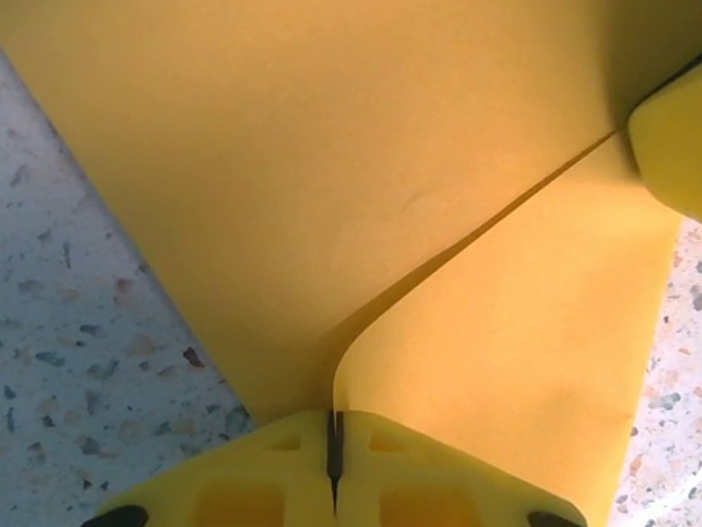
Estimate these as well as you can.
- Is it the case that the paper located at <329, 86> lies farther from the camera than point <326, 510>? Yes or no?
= yes
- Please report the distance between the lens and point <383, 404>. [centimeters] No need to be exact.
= 10
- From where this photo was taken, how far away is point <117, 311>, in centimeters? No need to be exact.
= 9
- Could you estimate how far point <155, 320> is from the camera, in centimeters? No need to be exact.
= 9
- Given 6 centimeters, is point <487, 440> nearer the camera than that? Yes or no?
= no
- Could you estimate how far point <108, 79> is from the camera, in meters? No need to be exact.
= 0.08
